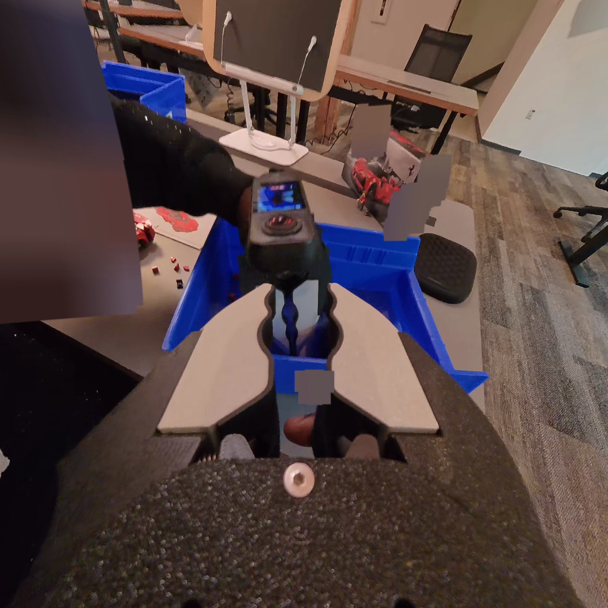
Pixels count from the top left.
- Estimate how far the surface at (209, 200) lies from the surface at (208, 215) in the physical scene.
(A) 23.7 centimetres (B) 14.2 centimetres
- A
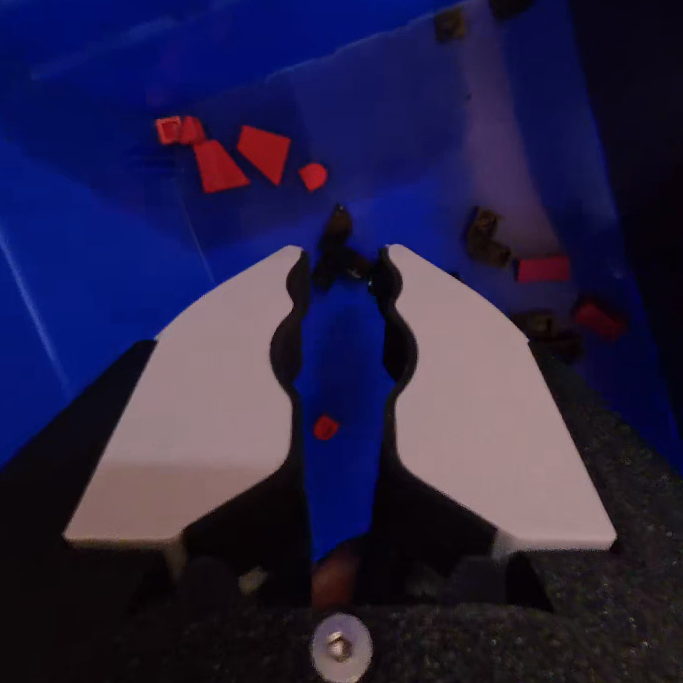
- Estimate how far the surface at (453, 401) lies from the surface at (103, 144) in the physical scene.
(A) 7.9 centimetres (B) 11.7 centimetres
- B
